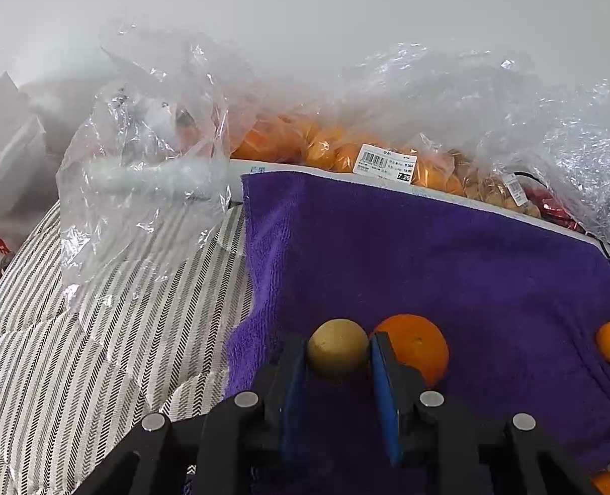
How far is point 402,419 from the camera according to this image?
2.60 inches

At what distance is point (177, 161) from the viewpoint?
0.198 meters

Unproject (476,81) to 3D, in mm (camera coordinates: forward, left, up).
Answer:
(287, -198, 202)

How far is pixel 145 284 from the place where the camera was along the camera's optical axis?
0.175 m

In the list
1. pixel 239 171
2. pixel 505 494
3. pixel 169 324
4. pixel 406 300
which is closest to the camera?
pixel 505 494

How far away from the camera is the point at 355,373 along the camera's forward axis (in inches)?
4.32

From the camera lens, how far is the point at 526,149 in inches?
10.92

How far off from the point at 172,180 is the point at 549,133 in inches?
16.29

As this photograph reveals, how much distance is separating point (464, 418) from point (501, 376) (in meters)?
0.117

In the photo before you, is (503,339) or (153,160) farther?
(153,160)

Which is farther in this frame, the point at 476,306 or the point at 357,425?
the point at 476,306

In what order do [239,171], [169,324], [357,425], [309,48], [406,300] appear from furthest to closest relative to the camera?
[309,48] > [239,171] > [406,300] > [169,324] > [357,425]

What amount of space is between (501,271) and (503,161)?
146mm

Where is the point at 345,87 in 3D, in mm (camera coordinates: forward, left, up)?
(304, -40, 176)

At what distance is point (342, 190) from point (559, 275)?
21.7cm

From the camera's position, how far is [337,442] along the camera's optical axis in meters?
0.112

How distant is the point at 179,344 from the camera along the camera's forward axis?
149 mm

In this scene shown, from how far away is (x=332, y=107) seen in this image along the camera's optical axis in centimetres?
31.1

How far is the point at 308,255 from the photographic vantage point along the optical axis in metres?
0.170

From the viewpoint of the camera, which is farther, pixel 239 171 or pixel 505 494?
pixel 239 171

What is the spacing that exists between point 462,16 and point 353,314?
0.363 m

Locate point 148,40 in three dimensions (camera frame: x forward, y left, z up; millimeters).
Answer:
(141, 101, 128)

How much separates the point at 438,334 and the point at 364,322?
0.140 ft
